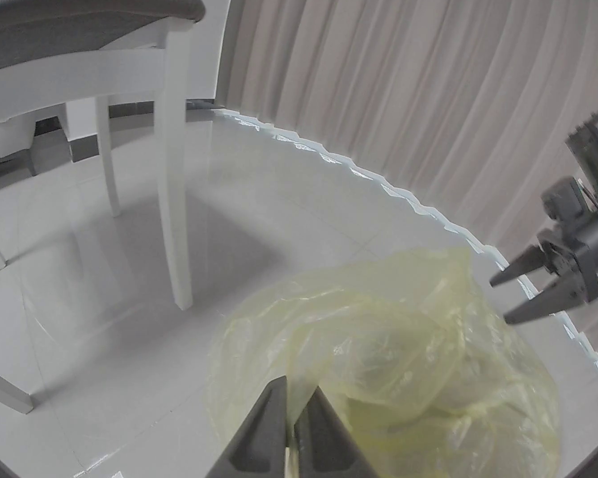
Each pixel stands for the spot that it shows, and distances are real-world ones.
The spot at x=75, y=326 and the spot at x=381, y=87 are 152.5 cm apart.
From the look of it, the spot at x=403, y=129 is 114.2 cm from the camera.
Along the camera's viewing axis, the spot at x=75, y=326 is 28.4 cm out.
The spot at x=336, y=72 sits 122.4 cm from the camera.
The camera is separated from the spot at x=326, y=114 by 136.5 cm.
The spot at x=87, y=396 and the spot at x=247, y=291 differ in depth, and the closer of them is the spot at x=87, y=396.
